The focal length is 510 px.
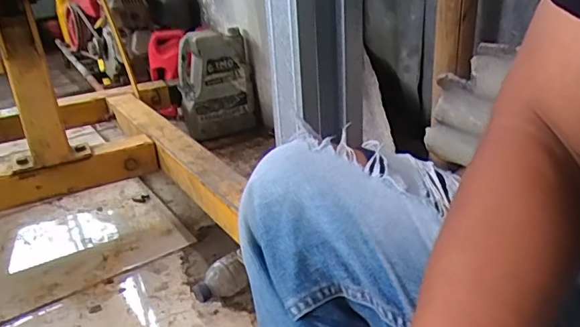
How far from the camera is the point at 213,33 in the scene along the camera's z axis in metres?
1.38

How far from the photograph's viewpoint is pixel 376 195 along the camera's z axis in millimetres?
381

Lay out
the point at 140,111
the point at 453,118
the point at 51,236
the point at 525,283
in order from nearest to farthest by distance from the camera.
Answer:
the point at 525,283 < the point at 453,118 < the point at 51,236 < the point at 140,111

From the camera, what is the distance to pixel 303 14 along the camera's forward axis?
2.227 ft

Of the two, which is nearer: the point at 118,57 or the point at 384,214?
the point at 384,214

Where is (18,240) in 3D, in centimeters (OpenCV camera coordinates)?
(-56.6, 16.1, 105.3)

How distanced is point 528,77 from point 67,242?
102.8 cm

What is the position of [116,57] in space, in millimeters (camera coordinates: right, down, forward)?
(-557, -341, 1624)

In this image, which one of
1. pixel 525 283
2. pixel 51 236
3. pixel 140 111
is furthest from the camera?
pixel 140 111

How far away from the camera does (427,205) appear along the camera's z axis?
1.222 feet

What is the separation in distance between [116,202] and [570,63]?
3.568ft

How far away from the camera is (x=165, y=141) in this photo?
105.3cm

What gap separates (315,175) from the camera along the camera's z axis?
393 millimetres

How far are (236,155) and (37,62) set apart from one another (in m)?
0.59

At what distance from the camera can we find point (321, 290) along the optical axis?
37.0cm

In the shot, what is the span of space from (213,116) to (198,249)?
0.53 m

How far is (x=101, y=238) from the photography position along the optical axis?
109.4 cm

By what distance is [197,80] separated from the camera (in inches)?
55.24

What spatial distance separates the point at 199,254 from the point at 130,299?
0.16 meters

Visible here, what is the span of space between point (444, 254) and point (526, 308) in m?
0.05

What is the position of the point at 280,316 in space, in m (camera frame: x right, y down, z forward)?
(-0.008, 0.121, 0.401)

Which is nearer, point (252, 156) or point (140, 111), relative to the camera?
point (140, 111)

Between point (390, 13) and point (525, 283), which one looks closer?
point (525, 283)
